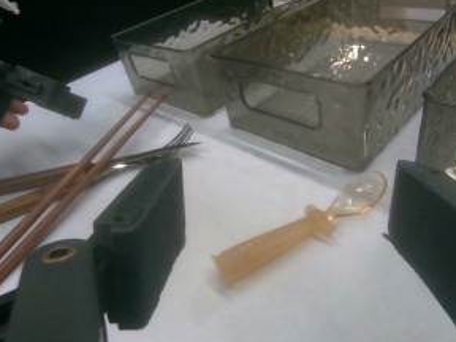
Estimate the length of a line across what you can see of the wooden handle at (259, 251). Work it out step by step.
True size ≈ 7.7 cm
Opposite edges: (220, 271), (328, 216)
Size in pixels = sqrt((328 - 220)^2 + (271 - 216)^2) = 121 px
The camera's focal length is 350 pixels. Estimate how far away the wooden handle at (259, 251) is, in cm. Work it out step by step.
Depth = focal length * true size / size in pixels = 350 * 7.7 / 121 = 22.3 cm
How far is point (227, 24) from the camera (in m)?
0.547
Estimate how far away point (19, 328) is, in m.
0.050
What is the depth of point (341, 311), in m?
0.186
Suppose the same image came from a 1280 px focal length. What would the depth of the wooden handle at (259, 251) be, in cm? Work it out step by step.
Depth = focal length * true size / size in pixels = 1280 * 7.7 / 121 = 81.5 cm
